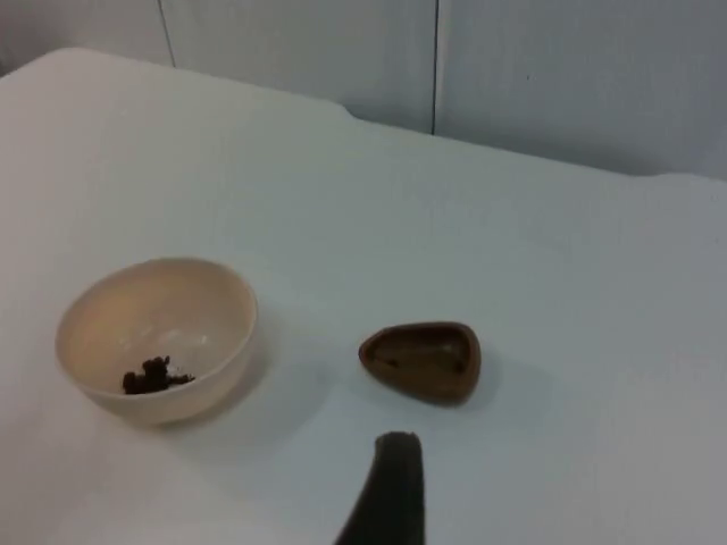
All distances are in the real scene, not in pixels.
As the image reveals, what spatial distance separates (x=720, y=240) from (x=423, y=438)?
0.371 metres

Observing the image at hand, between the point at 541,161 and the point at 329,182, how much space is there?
0.240m

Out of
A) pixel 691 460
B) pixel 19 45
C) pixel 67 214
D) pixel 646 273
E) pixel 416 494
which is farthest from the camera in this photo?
pixel 19 45

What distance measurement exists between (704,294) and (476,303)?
0.197 m

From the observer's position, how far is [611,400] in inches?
20.70

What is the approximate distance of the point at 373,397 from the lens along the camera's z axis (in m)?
0.537

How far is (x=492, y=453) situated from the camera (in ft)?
1.621

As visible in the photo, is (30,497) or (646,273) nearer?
(30,497)

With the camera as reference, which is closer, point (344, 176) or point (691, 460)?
point (691, 460)

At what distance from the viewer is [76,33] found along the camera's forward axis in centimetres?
105.0

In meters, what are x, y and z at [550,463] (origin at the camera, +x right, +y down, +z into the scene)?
(0.131, 0.120, 0.486)

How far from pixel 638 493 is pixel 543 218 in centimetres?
31.6

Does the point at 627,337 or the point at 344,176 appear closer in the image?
the point at 627,337

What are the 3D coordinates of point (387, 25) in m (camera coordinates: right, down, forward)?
(0.030, -0.308, 0.802)

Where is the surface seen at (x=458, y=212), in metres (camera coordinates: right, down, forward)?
(0.100, -0.083, 0.717)

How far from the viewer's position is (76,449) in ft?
1.694

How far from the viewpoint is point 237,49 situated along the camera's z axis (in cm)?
92.8

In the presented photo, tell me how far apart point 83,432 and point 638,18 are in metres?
0.622

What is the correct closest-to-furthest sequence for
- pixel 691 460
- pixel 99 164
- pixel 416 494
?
pixel 416 494
pixel 691 460
pixel 99 164

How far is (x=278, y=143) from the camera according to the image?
84.0 centimetres

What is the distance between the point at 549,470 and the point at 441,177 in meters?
0.384

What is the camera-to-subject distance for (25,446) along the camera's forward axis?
1.704ft

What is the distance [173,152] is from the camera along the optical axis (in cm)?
83.4
